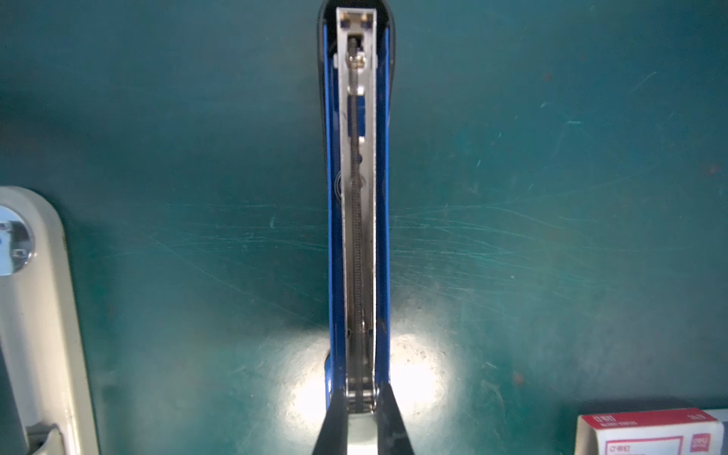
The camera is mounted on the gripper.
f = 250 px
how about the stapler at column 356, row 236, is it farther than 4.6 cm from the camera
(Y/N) Y.
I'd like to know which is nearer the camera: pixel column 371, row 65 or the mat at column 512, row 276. Pixel column 371, row 65.
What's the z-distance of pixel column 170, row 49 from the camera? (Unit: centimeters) About 11.0 cm.
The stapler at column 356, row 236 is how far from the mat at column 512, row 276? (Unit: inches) About 3.3 in.
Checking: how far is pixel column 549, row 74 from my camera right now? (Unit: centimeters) About 11.7 cm.
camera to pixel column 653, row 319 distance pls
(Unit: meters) About 0.133 m.
